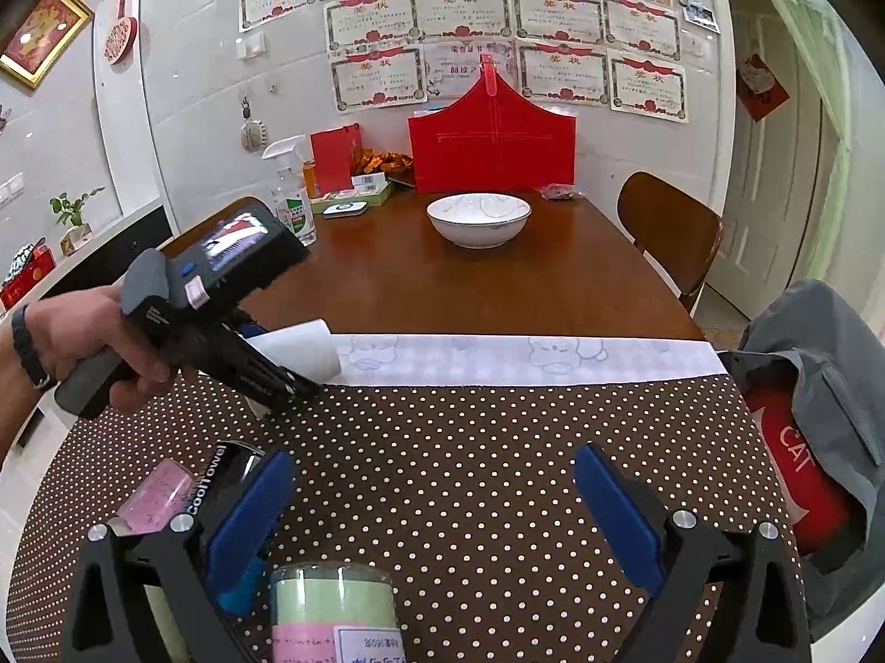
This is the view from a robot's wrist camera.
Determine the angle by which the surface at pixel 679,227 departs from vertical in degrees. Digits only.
18
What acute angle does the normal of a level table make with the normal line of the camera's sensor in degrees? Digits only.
53
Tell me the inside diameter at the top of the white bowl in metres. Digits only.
0.151
